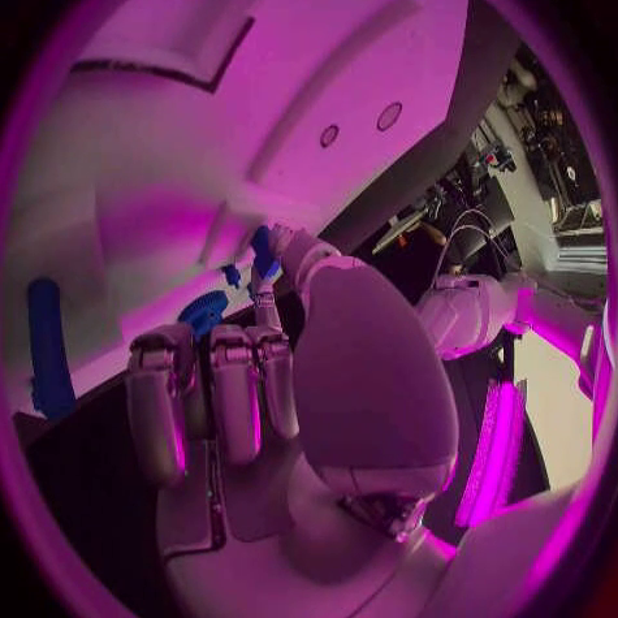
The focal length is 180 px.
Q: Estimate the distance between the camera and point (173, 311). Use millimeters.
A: 144 millimeters
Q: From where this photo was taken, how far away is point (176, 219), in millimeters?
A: 72 millimeters
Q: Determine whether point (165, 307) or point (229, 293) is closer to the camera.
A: point (165, 307)
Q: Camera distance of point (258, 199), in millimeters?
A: 101 millimeters
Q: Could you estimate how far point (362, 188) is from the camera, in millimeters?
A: 182 millimeters
